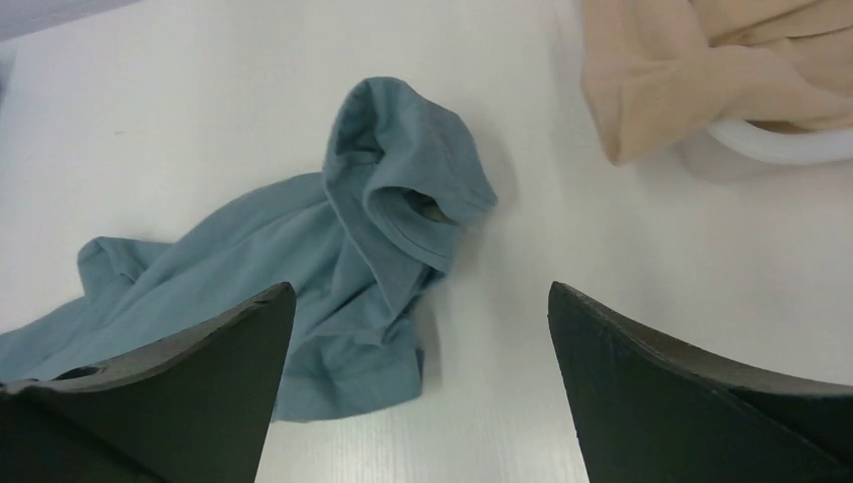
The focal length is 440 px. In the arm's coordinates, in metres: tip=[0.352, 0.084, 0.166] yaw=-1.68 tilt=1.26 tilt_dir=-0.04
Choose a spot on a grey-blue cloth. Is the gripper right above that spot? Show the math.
Grey-blue cloth: pixel (176, 282)
Going straight down, the gripper lands at: (474, 348)
Offset right in the image ≈ -0.202 m
Offset up in the image ≈ 0.046 m
Image right, in the arm's axes = (cos(yaw), sin(yaw)) = (cos(-1.68), sin(-1.68)) = (-0.109, -0.994)
Image up, in the arm's axes = (-sin(yaw), cos(yaw)) = (0.994, -0.109)
Move = offset right × image right + offset up × image up = -0.202 × (-0.109, -0.994) + 0.046 × (0.994, -0.109) = (0.068, 0.196) m
Target = tip + move = (0.352, 0.084) + (0.068, 0.196) = (0.420, 0.280) m
Distance to move = √(0.068² + 0.196²) = 0.207 m
Lined up (within 0.02 m)? 0.207 ≥ 0.02, so no
